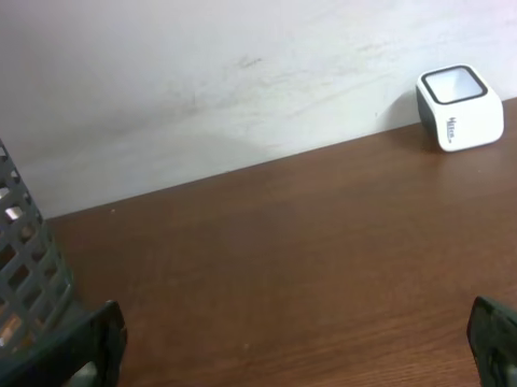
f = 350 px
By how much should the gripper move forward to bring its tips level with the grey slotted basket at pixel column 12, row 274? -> 17 cm
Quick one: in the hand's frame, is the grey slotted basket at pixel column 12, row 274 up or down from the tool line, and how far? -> down: 13 cm
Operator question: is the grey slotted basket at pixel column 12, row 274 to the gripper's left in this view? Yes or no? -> yes
